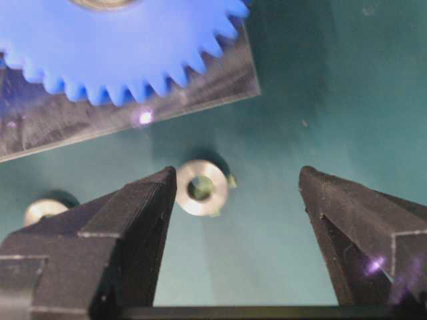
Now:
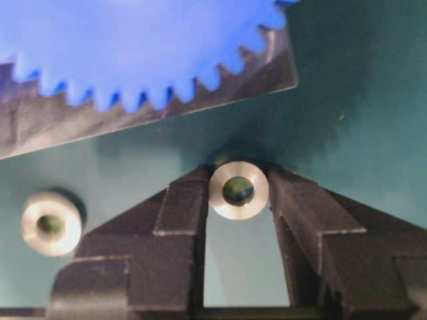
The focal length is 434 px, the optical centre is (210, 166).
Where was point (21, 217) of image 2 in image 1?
[24, 218]
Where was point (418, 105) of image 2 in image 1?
[367, 110]
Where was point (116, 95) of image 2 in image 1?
[103, 89]
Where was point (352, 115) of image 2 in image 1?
[311, 120]
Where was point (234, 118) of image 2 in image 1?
[210, 125]
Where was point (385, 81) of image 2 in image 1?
[337, 90]
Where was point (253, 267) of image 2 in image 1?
[232, 261]
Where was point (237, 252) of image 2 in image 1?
[217, 246]
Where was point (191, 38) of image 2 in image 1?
[161, 43]
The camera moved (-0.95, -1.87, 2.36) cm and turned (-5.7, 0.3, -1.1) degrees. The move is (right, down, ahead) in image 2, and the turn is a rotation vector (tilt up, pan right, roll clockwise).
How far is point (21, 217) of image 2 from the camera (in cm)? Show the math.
Same point in image 1: (24, 218)
Lens distortion: small
Without the rotation = (24, 218) rotated by (5.7, -0.3, 1.1) degrees = (22, 171)
Disparity in y = 171 - 217 = -46 px
Pixels from centre = 171 - 166 = 5 px
Depth = (focal length · move down - pixels from centre · move ahead) / disparity = (434 · (-1.87) - 5 · 2.36) / (-46) = (-811.58 - 11.8) / (-46) = -823.38 / (-46) = 17.9 cm
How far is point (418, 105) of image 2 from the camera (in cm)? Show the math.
Same point in image 1: (367, 110)
Lens distortion: small
Without the rotation = (367, 110) rotated by (5.7, -0.3, 1.1) degrees = (369, 69)
Disparity in x = 369 - 418 = -49 px
Pixels from centre = 369 - 210 = 159 px
Depth = (focal length · move right - pixels from centre · move ahead) / disparity = (434 · (-0.95) - 159 · 2.36) / (-49) = (-412.3 - 375.24) / (-49) = -787.54 / (-49) = 16.1 cm
